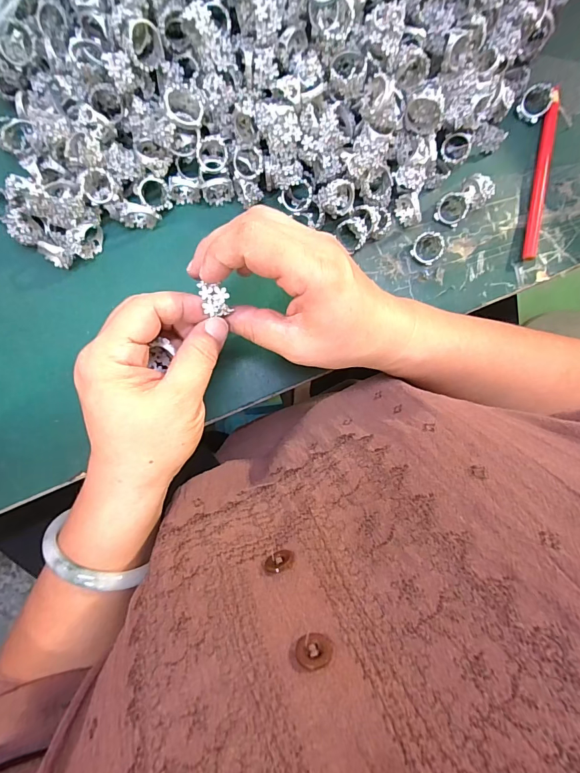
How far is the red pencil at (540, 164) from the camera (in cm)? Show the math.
Edge pixels: (554, 87), (527, 261)
True span parallel to the image plane ≈ 13.8 cm
Span in pixels = √((554 - 527)² + (261 - 87)²) = 176 px
Focal length ≈ 390 px
Distance from the camera = focal length · true span / span in pixels = 390 · 13.8 / 176 = 30.6 cm
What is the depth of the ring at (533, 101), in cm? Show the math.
Edge pixels: (547, 83), (526, 123)
True span parallel to the image plane ≈ 3.5 cm
Span in pixels = √((547 - 526)² + (123 - 83)²) = 45 px
Distance from the camera = focal length · true span / span in pixels = 390 · 3.5 / 45 = 30.3 cm
